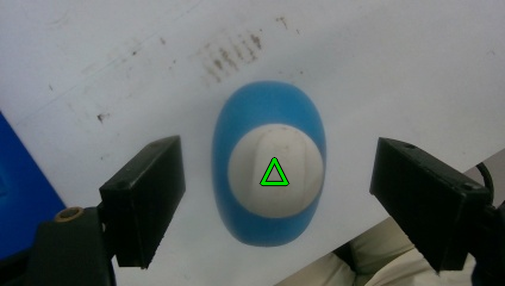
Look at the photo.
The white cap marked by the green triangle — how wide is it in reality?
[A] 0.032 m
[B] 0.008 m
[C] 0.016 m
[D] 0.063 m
A
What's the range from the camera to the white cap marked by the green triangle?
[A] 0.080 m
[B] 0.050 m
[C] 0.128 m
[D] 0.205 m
A
